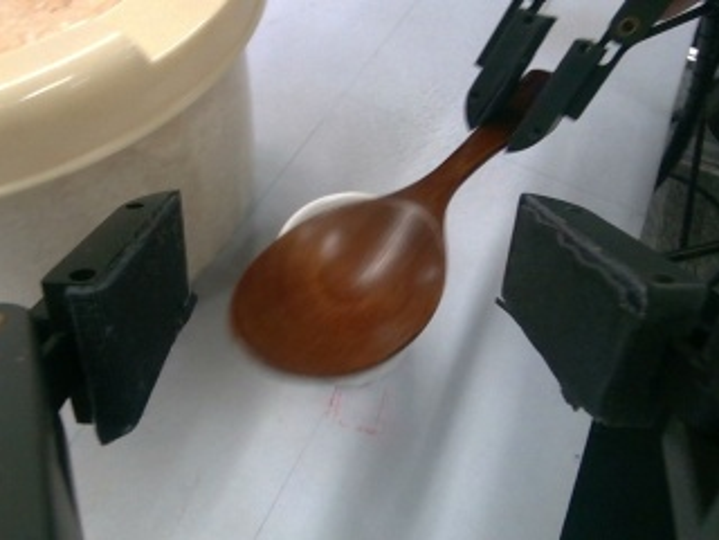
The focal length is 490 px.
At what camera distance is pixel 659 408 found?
0.08 meters

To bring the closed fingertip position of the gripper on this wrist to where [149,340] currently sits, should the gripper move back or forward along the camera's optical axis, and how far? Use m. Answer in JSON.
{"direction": "back", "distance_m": 0.018}

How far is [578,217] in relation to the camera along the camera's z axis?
0.330 feet

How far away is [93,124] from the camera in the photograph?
0.12m

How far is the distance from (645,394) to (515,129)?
4.65 inches

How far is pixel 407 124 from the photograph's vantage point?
0.32 metres

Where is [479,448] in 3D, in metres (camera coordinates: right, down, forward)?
(0.053, 0.080, 0.223)

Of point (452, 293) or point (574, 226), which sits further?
point (452, 293)

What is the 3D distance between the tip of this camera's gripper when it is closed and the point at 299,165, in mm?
202

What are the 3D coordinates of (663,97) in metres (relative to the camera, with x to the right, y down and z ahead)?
(0.211, -0.120, 0.358)

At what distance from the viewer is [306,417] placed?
0.22 m

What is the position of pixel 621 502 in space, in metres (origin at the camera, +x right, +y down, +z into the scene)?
(0.112, 0.100, 0.219)

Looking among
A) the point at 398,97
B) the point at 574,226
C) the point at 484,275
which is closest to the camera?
the point at 574,226

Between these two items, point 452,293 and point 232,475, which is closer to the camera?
point 232,475

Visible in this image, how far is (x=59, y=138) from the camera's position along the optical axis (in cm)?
11.6

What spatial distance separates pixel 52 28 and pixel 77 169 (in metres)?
0.06

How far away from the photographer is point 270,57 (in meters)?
0.35

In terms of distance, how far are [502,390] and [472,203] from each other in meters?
0.11

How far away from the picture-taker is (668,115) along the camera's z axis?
349mm

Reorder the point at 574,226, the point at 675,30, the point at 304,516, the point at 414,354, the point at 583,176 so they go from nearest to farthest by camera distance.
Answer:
the point at 574,226 < the point at 304,516 < the point at 414,354 < the point at 583,176 < the point at 675,30

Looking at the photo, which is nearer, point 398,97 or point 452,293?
point 452,293

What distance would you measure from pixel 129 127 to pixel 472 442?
0.19 metres

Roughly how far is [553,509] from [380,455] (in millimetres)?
75

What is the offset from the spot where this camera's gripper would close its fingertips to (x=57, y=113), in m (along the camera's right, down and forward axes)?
(-0.068, -0.033, 0.004)

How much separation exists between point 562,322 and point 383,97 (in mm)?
269

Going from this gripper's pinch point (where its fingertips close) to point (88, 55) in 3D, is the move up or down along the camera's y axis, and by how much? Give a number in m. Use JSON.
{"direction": "up", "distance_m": 0.048}

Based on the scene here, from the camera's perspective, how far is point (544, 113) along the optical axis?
0.560 ft
